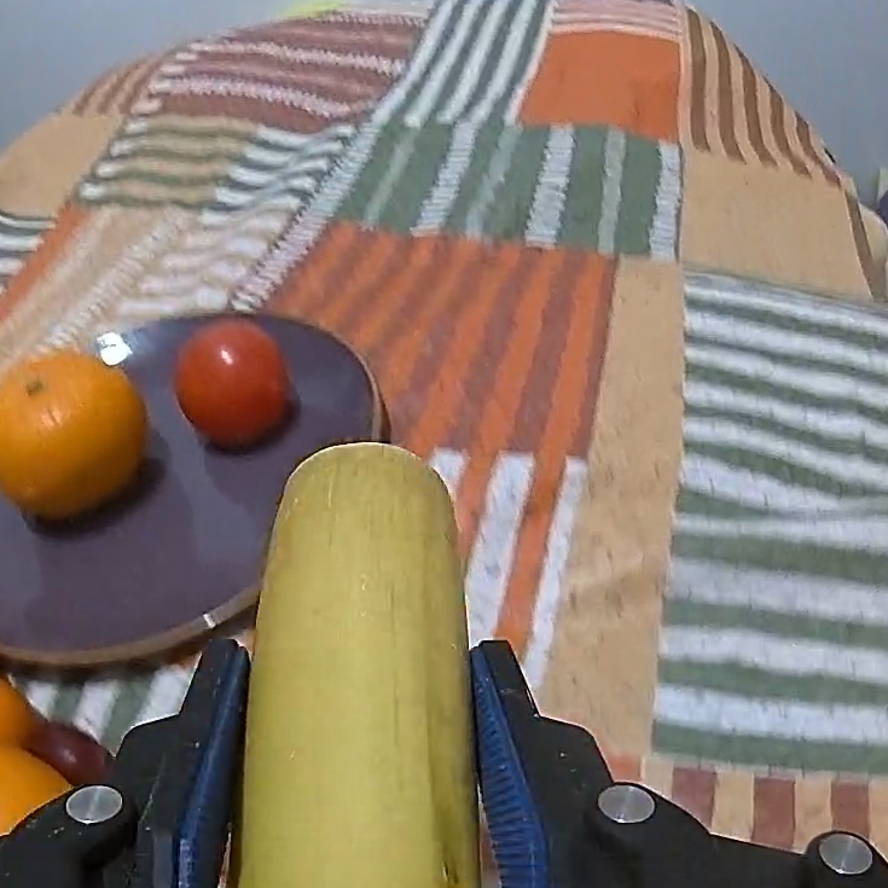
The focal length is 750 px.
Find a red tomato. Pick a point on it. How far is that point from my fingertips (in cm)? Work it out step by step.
Where the fingertips would meet: at (357, 689), depth ≈ 12.9 cm
Red tomato: at (231, 381), depth ≈ 28.3 cm
Forward = object depth - fingertip depth = 28.3 - 12.9 = 15.4 cm
Right of the fingertips ≈ -4.7 cm
Down from the fingertips ≈ -7.6 cm
Total distance = √(forward² + right² + down²) = √(15.4² + (-4.7)² + (-7.6)²) = 17.8 cm
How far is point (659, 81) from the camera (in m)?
0.47
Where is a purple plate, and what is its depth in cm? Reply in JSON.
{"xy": [83, 578], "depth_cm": 26.3}
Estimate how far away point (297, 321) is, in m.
0.33
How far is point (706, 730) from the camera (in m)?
0.18
